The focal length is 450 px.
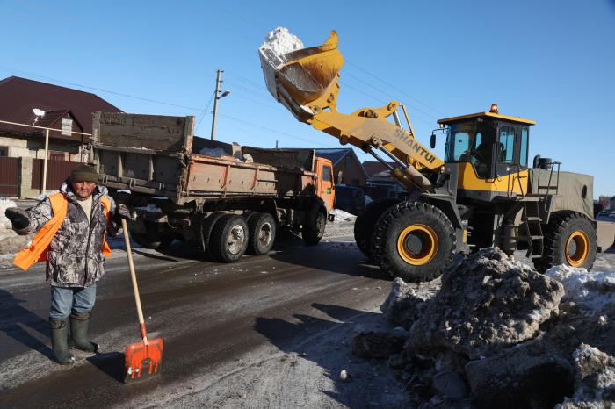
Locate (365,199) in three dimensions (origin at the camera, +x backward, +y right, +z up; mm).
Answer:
(-26828, 3498, 289)

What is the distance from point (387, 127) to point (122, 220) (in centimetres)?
553

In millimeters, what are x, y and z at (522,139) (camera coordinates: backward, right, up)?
(-8711, 4176, 1255)

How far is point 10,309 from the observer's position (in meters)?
5.27

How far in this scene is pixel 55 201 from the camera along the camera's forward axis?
381 centimetres

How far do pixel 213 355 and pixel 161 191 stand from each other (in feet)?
14.6

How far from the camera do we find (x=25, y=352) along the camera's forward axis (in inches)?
162

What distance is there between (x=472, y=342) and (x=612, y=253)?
1417 centimetres

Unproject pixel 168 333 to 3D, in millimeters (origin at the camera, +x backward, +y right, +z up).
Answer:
(-4840, -1504, -1400)

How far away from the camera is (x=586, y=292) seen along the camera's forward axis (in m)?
3.94

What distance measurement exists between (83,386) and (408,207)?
18.3 ft

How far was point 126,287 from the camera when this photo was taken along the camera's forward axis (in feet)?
21.5

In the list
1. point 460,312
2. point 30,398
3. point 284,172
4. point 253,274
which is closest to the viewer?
point 30,398

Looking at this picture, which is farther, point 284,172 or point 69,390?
point 284,172

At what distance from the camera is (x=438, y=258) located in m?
7.65

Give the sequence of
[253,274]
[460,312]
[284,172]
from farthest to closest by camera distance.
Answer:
[284,172], [253,274], [460,312]

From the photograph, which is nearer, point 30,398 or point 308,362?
point 30,398

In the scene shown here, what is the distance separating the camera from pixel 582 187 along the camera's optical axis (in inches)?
385

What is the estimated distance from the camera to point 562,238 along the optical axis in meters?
8.62

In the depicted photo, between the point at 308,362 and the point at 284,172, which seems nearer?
the point at 308,362

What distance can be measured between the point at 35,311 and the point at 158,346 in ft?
7.96

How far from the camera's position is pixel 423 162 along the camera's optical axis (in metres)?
8.63

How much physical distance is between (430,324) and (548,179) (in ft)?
21.5
